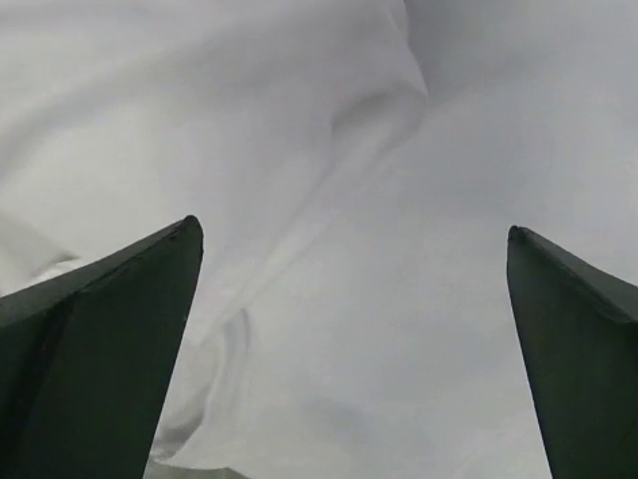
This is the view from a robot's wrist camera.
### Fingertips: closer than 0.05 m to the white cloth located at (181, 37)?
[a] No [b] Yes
a

